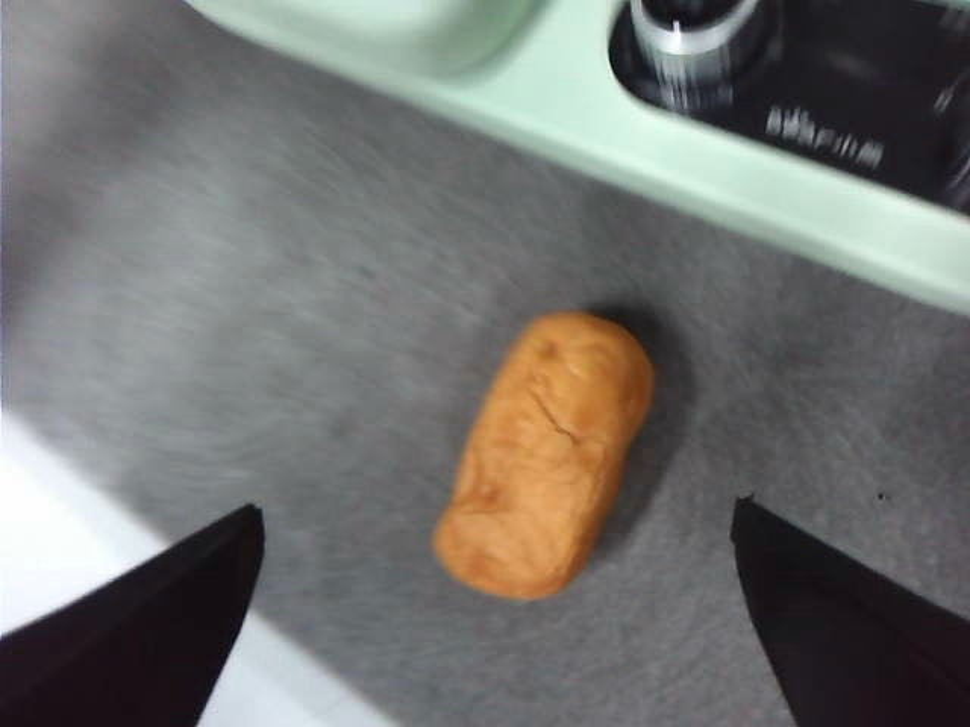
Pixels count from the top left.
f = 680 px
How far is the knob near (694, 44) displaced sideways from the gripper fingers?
right by 0.049 meters

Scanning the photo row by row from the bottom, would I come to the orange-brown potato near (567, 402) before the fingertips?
no

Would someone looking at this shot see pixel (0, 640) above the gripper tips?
no

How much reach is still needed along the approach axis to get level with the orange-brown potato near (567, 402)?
~0.077 meters

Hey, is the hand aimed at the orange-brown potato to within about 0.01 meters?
no

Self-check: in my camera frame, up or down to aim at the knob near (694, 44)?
up

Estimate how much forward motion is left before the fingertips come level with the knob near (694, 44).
~0.086 meters

